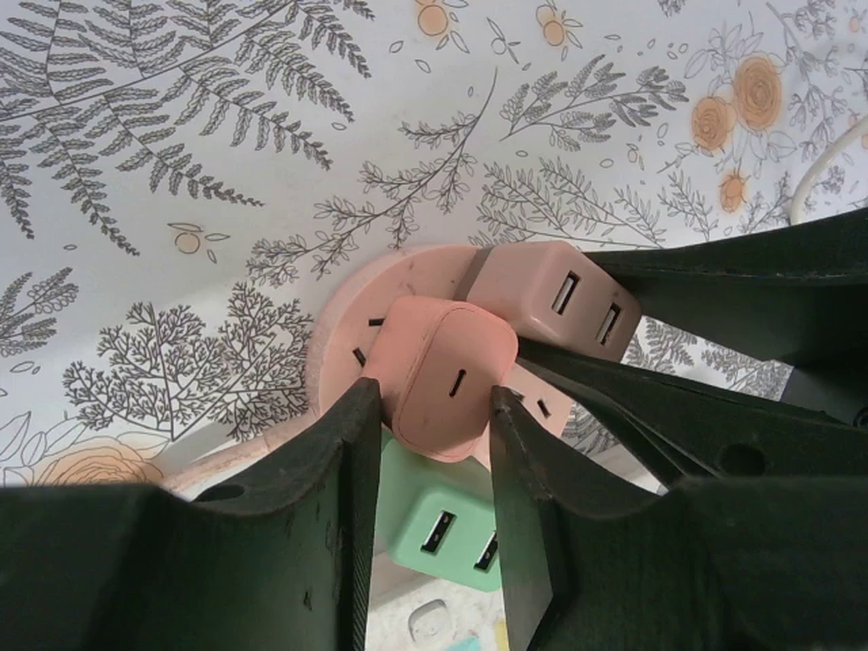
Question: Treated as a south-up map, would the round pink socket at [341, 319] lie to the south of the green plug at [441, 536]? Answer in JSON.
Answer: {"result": "yes"}

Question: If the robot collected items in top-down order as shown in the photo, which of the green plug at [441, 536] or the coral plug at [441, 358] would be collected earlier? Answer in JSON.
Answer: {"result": "the coral plug"}

